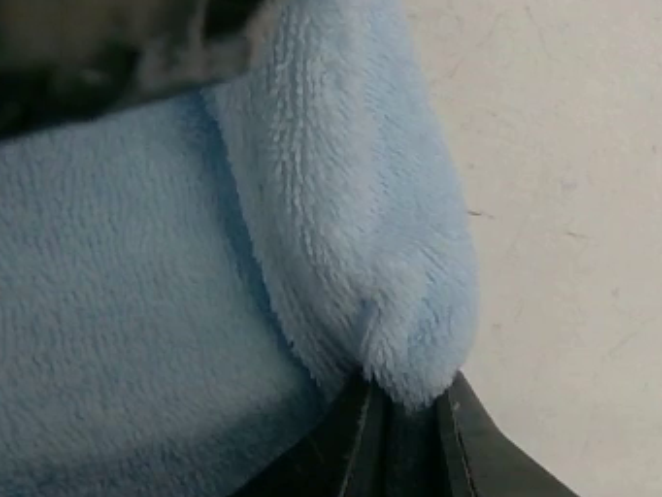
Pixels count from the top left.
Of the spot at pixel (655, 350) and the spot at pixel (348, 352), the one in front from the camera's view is the spot at pixel (348, 352).
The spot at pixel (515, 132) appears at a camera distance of 19 cm.
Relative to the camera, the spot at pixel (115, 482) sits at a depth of 14 cm.
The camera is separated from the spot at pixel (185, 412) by 14 cm.
